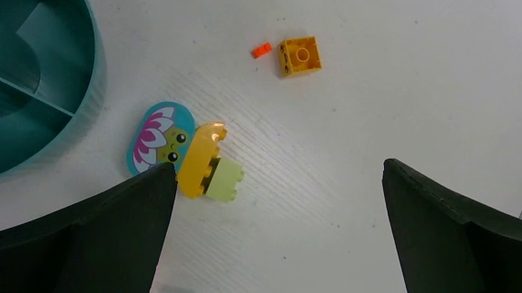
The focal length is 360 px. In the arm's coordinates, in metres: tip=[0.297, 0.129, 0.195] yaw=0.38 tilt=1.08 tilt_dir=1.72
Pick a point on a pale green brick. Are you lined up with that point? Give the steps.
Pale green brick: at (223, 179)
Spot straight below the gripper: (214, 175)
Gap right in the image ≈ 0.007 m
Gap up in the image ≈ -0.003 m
Image right, in the arm's axes = (cos(yaw), sin(yaw)) = (cos(0.38), sin(0.38)) = (0.929, 0.371)
Image up, in the arm's axes = (-sin(yaw), cos(yaw)) = (-0.371, 0.929)
Move = gap right × image right + gap up × image up = 0.007 × (0.929, 0.371) + (-0.003) × (-0.371, 0.929) = (0.008, 0.000) m
Target = tip + move = (0.297, 0.129) + (0.008, 0.000) = (0.305, 0.129) m
Length of the move = √(0.008² + 0.000²) = 0.008 m
Lined up (within 0.02 m)? 0.008 < 0.02, so yes
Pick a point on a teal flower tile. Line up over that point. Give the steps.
Teal flower tile: at (157, 136)
Spot straight below the gripper: (214, 175)
Gap right in the image ≈ -0.043 m
Gap up in the image ≈ 0.028 m
Image right, in the arm's axes = (cos(yaw), sin(yaw)) = (cos(0.38), sin(0.38)) = (0.929, 0.371)
Image up, in the arm's axes = (-sin(yaw), cos(yaw)) = (-0.371, 0.929)
Move = gap right × image right + gap up × image up = -0.043 × (0.929, 0.371) + 0.028 × (-0.371, 0.929) = (-0.050, 0.010) m
Target = tip + move = (0.297, 0.129) + (-0.050, 0.010) = (0.247, 0.139) m
Length of the move = √((-0.050)² + 0.010²) = 0.051 m
Already lined up (within 0.02 m)? 0.051 ≥ 0.02, so no
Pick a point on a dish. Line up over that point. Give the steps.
Dish: at (55, 52)
Spot straight below the gripper: (214, 175)
Gap right in the image ≈ -0.113 m
Gap up in the image ≈ 0.086 m
Image right, in the arm's axes = (cos(yaw), sin(yaw)) = (cos(0.38), sin(0.38)) = (0.929, 0.371)
Image up, in the arm's axes = (-sin(yaw), cos(yaw)) = (-0.371, 0.929)
Move = gap right × image right + gap up × image up = -0.113 × (0.929, 0.371) + 0.086 × (-0.371, 0.929) = (-0.137, 0.038) m
Target = tip + move = (0.297, 0.129) + (-0.137, 0.038) = (0.160, 0.167) m
Length of the move = √((-0.137)² + 0.038²) = 0.142 m
Already lined up (within 0.02 m)? 0.142 ≥ 0.02, so no
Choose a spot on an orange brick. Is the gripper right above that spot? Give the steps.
Orange brick: at (300, 54)
Spot straight below the gripper: (214, 175)
Gap right in the image ≈ 0.080 m
Gap up in the image ≈ 0.110 m
Image right, in the arm's axes = (cos(yaw), sin(yaw)) = (cos(0.38), sin(0.38)) = (0.929, 0.371)
Image up, in the arm's axes = (-sin(yaw), cos(yaw)) = (-0.371, 0.929)
Move = gap right × image right + gap up × image up = 0.080 × (0.929, 0.371) + 0.110 × (-0.371, 0.929) = (0.034, 0.132) m
Target = tip + move = (0.297, 0.129) + (0.034, 0.132) = (0.331, 0.261) m
Length of the move = √(0.034² + 0.132²) = 0.136 m
Lined up (within 0.02 m)? 0.136 ≥ 0.02, so no
